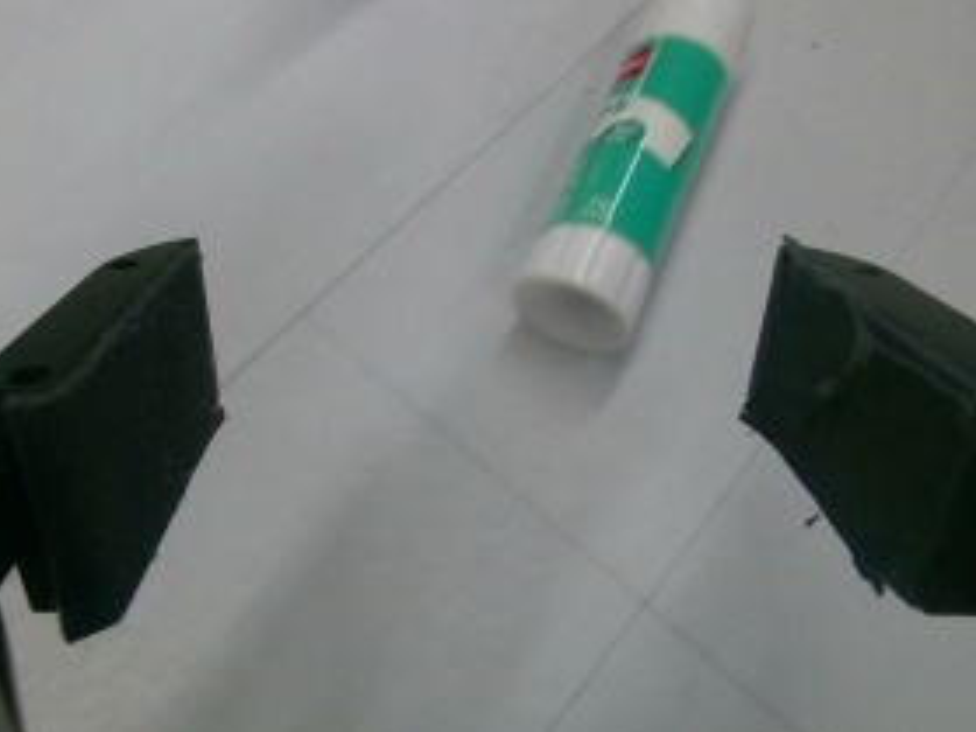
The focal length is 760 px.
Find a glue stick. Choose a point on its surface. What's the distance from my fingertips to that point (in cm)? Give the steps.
Where the fingertips would meet: at (467, 328), depth ≈ 10.8 cm
Glue stick: at (634, 159), depth ≈ 15.4 cm
Ahead = object depth - fingertip depth = 15.4 - 10.8 = 4.6 cm
Right of the fingertips ≈ 3.6 cm
Down from the fingertips ≈ -3.6 cm
Straight-line distance = √(ahead² + right² + down²) = √(4.6² + 3.6² + (-3.6)²) = 6.9 cm
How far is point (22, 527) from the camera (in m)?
0.075
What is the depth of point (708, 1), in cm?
17.2
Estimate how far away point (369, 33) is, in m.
0.203
